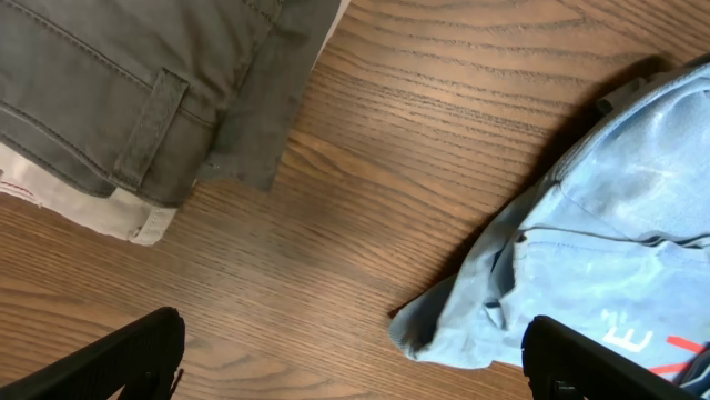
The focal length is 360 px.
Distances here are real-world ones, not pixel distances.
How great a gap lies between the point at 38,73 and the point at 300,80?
9.8 centimetres

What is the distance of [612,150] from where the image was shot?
205 millimetres

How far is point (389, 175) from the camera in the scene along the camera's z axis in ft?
0.729

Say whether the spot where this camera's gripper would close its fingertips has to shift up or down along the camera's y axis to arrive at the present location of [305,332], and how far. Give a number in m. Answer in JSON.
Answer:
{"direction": "down", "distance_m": 0.059}

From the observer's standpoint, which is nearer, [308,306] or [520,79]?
[520,79]

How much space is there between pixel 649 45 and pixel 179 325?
0.273 meters

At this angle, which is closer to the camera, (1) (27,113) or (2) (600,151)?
(1) (27,113)

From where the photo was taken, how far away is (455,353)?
0.243 metres

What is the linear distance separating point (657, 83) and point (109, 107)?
0.830 ft

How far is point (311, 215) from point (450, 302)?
10.7cm

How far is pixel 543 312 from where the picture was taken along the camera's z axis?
0.815ft

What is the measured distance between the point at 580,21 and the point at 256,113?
0.614 feet

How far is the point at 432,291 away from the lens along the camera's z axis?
0.244m

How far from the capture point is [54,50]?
0.430 ft

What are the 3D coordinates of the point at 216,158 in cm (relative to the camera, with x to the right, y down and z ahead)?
(-6.1, -1.9, 15.6)

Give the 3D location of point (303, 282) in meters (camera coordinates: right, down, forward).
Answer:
(-0.036, 0.054, 0.242)

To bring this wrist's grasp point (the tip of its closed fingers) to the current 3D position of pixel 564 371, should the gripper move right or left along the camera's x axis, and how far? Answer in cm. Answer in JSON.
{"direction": "right", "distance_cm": 4.6}

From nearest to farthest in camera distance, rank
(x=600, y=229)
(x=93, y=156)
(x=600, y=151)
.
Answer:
(x=93, y=156) < (x=600, y=151) < (x=600, y=229)

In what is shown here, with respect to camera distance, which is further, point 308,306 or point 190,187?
point 308,306

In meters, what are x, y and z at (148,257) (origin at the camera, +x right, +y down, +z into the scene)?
(-0.136, 0.036, 0.233)

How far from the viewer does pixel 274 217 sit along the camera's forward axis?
22.8cm

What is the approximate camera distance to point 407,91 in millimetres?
209

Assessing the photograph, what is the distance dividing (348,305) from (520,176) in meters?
0.141

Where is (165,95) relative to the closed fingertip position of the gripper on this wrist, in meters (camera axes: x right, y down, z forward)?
(-0.069, -0.072, 0.035)

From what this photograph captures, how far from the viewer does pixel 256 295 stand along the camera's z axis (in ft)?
0.798

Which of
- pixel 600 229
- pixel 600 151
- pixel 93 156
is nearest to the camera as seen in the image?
pixel 93 156

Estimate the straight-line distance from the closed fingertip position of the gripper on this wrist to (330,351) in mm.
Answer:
180
